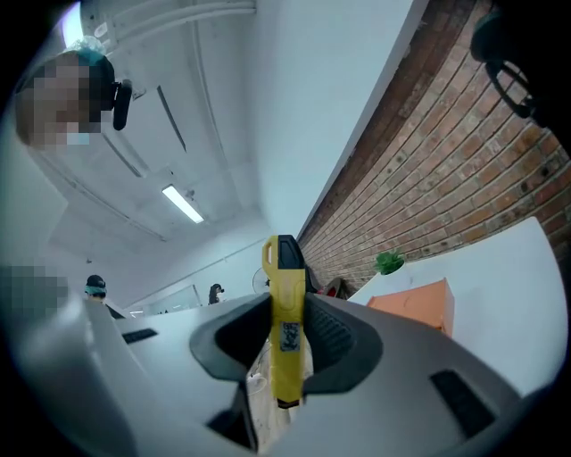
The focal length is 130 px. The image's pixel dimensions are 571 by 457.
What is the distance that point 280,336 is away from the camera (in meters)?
0.094

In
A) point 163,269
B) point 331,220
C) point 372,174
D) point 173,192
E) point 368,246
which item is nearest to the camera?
point 372,174

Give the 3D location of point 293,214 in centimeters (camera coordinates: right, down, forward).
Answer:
(7.6, -17.8, 174.3)

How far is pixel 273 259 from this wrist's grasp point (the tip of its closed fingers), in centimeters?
2.8

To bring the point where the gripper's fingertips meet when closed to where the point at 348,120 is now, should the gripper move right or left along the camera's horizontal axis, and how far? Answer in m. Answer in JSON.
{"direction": "right", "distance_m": 0.307}

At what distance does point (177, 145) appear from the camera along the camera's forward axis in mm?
1511

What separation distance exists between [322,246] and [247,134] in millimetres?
2116

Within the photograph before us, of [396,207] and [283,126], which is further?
[283,126]

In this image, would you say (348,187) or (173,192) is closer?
(348,187)

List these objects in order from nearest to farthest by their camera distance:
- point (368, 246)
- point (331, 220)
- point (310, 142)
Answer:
1. point (310, 142)
2. point (368, 246)
3. point (331, 220)

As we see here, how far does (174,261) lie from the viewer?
3014 millimetres

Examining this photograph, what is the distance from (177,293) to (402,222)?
4607 millimetres

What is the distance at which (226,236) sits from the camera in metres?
3.431

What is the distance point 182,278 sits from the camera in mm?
2898

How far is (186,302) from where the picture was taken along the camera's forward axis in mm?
2798

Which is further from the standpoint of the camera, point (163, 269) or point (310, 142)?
point (163, 269)

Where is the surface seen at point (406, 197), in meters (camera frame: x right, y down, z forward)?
(0.621, -0.160, 0.560)

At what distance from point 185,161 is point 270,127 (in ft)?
5.443

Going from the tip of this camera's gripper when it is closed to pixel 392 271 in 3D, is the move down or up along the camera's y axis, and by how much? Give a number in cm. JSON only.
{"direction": "down", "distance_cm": 11.0}

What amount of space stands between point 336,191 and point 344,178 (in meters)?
0.153

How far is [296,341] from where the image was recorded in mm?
94

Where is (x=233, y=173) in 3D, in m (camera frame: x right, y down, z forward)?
(-1.089, -1.106, 2.508)

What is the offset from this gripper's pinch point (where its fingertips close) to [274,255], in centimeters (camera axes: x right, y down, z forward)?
(-0.3, -3.1, 0.1)

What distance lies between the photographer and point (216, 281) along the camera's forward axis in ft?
9.807

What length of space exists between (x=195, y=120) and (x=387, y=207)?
8.001 feet

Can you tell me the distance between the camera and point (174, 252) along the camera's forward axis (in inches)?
122.01

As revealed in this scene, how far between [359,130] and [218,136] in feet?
6.696
